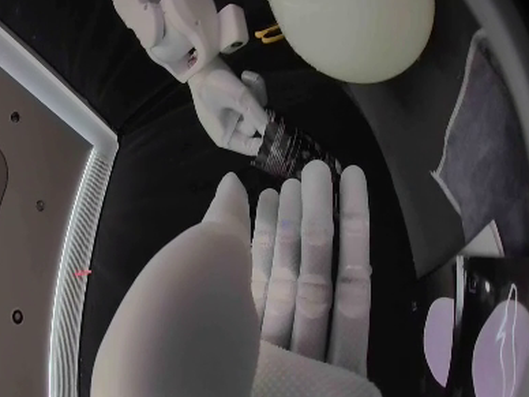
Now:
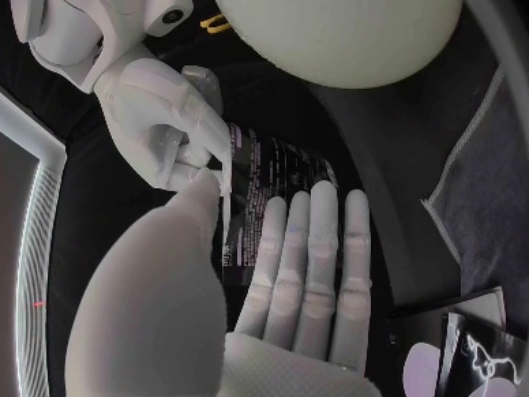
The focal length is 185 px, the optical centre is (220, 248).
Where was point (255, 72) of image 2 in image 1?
[300, 81]
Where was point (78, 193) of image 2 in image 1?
[128, 179]
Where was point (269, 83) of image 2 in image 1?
[312, 92]
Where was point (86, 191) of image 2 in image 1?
[136, 178]
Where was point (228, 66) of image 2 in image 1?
[274, 74]
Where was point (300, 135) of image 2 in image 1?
[340, 141]
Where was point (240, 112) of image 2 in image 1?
[285, 117]
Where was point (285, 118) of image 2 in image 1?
[327, 124]
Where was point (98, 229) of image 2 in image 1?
[146, 212]
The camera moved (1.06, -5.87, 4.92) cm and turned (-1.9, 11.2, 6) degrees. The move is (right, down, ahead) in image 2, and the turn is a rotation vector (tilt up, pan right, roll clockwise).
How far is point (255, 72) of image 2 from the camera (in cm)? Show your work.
In image 1: (300, 81)
Lens distortion: too large to triangulate
Depth by eye ≈ 66.1 cm
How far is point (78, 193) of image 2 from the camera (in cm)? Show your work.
In image 1: (128, 179)
Lens distortion: too large to triangulate
Depth by eye ≈ 93.5 cm
